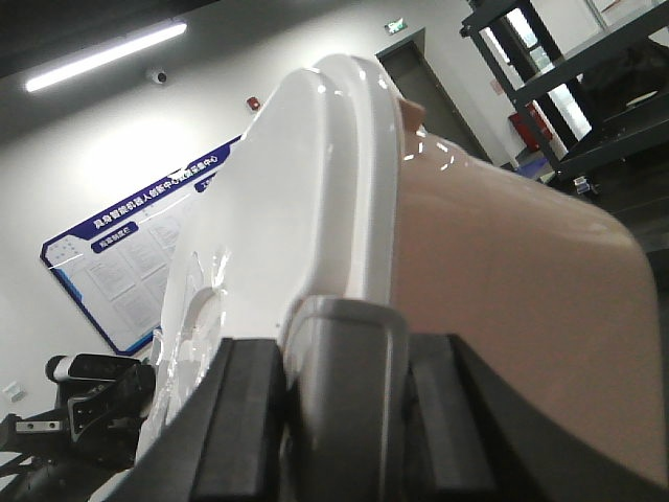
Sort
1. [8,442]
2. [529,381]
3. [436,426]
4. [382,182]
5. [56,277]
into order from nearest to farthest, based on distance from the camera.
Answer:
[436,426] < [382,182] < [529,381] < [8,442] < [56,277]

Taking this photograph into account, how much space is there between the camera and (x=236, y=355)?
10.2cm

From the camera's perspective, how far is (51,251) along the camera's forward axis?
3211 mm

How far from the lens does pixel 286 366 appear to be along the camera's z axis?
107mm

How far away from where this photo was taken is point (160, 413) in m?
0.228

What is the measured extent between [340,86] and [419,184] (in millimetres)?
40

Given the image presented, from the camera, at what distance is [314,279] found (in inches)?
5.25

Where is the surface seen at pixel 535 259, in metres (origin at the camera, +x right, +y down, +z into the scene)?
(0.071, 0.009, 0.182)

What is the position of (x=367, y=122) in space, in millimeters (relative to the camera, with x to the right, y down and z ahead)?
(10, -32, 147)

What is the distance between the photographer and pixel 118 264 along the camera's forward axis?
336.5cm

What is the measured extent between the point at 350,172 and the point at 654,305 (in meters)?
0.155

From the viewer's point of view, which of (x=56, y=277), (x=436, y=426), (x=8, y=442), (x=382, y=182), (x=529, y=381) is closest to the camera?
(x=436, y=426)

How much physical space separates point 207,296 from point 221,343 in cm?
11.8

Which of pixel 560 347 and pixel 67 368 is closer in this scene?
pixel 560 347

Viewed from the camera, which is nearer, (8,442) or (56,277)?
(8,442)

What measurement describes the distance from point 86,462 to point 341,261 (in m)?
0.392

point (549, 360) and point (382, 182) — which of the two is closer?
point (382, 182)

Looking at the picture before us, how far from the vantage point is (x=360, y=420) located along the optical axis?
94 millimetres

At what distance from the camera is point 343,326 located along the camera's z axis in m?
0.102

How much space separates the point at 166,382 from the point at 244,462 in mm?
178

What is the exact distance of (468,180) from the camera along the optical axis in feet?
0.586

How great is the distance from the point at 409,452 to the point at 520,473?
24 millimetres

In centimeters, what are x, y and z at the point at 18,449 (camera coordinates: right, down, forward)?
(-23.5, 16.2, 38.8)
